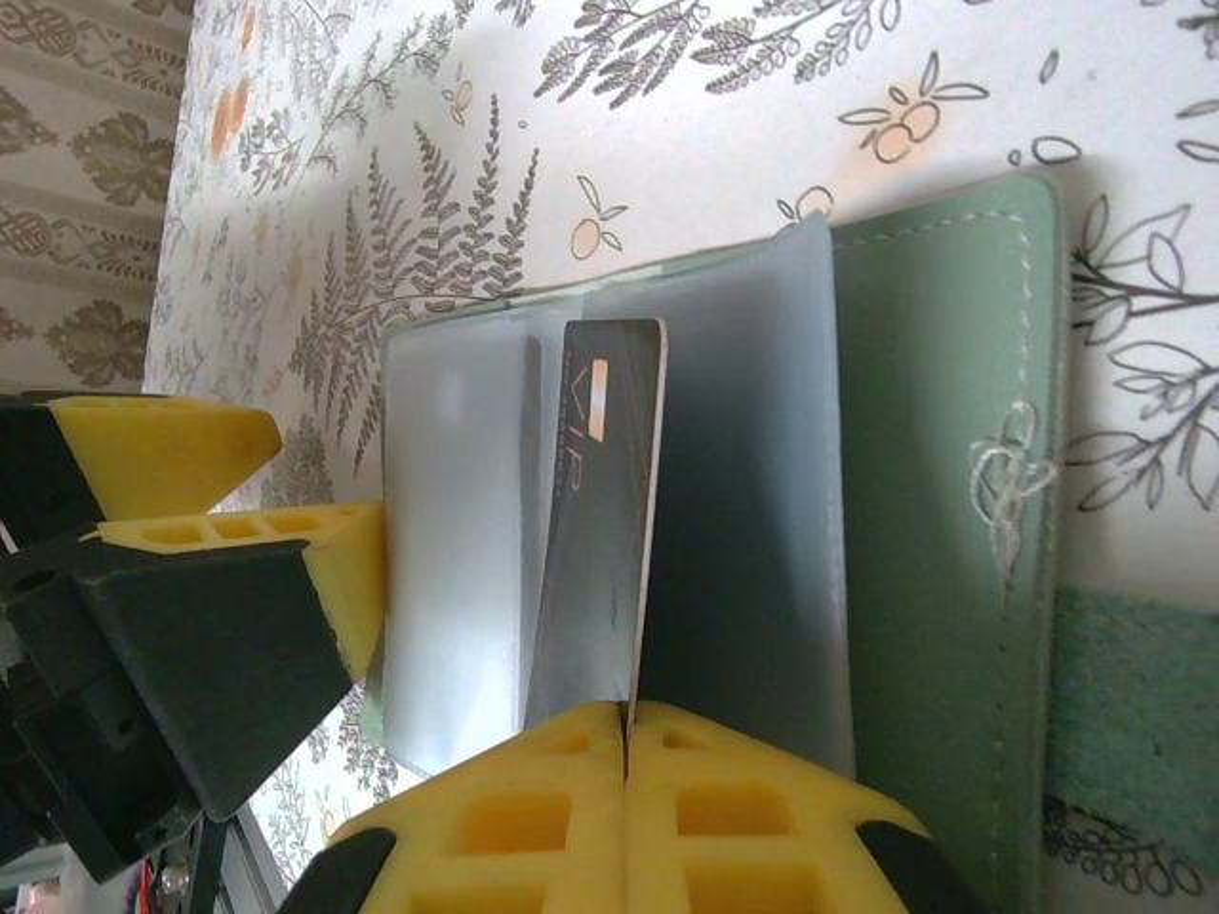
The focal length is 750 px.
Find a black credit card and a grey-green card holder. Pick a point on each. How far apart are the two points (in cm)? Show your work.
Black credit card: at (600, 515), depth ≈ 10.6 cm
Grey-green card holder: at (932, 476), depth ≈ 8.7 cm
Difference in the image plane ≈ 4.0 cm
Depth difference = 10.6 − 8.7 = 1.9 cm
Total distance = √(difference in the image plane² + depth difference²) = √(4.0² + 1.9²) = 4.4 cm
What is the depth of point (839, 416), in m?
0.094
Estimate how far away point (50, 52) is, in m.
0.519
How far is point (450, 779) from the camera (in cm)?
7.1
